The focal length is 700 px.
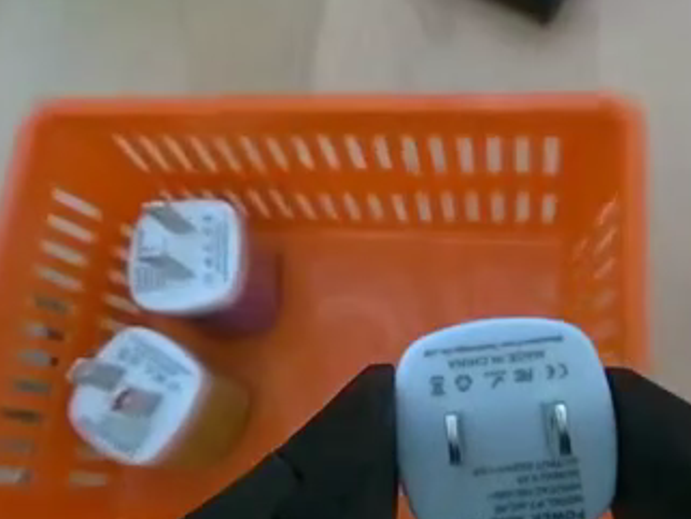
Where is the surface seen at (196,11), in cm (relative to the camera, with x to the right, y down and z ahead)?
(-5.0, -8.6, 25.0)

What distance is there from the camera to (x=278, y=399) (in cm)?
19.5

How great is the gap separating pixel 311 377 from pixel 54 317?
0.07 m

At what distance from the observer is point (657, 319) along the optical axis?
6.92 inches

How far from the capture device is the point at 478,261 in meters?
0.19

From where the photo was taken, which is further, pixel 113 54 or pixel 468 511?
pixel 113 54

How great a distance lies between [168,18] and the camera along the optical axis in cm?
25.2

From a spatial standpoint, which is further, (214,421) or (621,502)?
(214,421)

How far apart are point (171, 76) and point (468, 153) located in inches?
4.90

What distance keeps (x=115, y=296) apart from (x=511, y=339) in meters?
0.13

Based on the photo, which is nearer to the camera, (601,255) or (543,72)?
(601,255)

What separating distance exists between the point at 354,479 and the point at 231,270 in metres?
0.11

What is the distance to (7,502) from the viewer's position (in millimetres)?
165

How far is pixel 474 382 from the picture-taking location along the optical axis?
0.09 metres

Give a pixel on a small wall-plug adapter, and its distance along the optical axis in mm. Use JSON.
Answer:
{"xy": [504, 429], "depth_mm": 91}

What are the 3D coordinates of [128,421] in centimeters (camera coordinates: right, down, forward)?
(-4.9, 3.7, 16.5)

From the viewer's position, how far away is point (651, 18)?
20.4 centimetres

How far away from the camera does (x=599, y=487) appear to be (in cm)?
8.7
